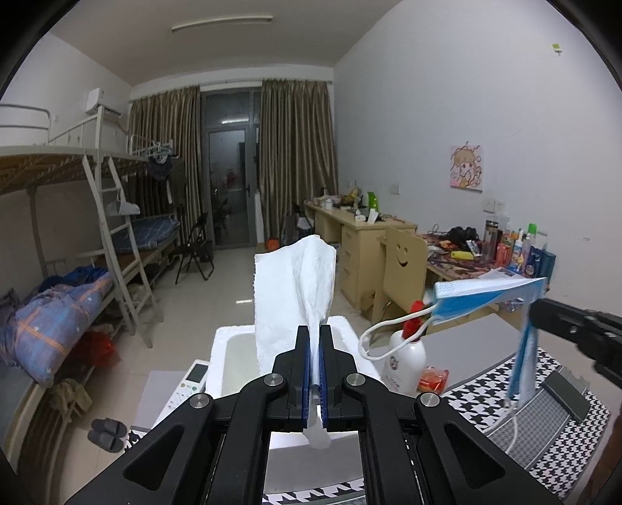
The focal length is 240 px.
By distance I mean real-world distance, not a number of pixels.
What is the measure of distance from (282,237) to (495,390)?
344.3 cm

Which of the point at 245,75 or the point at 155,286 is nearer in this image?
the point at 155,286

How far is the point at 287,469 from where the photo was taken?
6.66 inches

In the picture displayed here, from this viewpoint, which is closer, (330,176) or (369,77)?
(369,77)

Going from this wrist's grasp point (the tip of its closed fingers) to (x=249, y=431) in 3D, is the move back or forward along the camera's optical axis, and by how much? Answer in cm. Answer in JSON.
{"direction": "back", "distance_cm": 7.7}

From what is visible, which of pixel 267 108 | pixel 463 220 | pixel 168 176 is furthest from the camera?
pixel 267 108

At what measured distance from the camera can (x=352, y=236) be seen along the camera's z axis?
6.283 ft

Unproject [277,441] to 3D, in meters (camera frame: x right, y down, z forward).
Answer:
(-0.028, 0.135, 0.153)

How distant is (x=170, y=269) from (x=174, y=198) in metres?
0.984

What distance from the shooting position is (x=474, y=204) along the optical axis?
49.22 inches

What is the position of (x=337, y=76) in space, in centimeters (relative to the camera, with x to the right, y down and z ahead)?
(39.7, -311.6, 288.1)

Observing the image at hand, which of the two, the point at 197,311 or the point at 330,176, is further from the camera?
the point at 330,176

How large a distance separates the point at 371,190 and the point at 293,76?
2.397 meters

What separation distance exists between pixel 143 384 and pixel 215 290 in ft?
4.528

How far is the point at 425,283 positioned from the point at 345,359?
3.763 feet

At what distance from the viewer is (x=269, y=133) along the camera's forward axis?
315.7cm

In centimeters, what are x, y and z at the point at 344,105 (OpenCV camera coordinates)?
(46.4, -244.9, 289.9)

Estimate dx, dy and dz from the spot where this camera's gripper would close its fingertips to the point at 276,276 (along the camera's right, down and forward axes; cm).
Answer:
(-2.4, -3.1, 2.4)

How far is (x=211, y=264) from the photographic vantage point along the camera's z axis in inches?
121.50

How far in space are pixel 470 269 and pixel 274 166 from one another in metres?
3.168

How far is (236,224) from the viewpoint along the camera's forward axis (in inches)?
146.21

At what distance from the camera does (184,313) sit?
196.1cm

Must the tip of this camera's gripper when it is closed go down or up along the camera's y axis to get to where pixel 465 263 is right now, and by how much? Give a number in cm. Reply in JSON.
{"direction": "up", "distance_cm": 7.2}

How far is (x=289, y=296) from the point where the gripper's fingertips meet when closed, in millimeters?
25

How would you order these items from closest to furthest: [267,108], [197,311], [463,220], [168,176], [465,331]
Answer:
1. [465,331]
2. [463,220]
3. [197,311]
4. [168,176]
5. [267,108]

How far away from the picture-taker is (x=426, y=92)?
4.517 ft

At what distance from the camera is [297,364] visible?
88 millimetres
